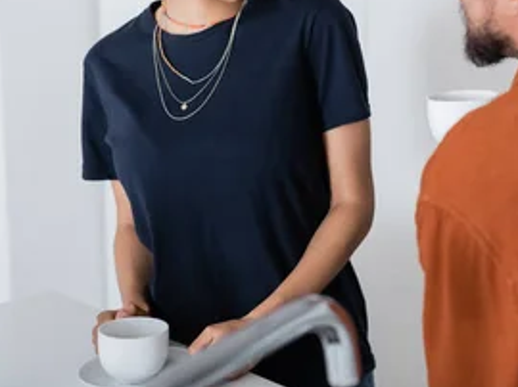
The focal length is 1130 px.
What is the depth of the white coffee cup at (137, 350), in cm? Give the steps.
Edge pixels: (96, 350), (169, 350)
Actual span: about 8.9 cm
Span in the image = 169 - 96 = 73 px
Depth = focal length * actual span / span in the image = 1130 * 8.9 / 73 = 137.8 cm
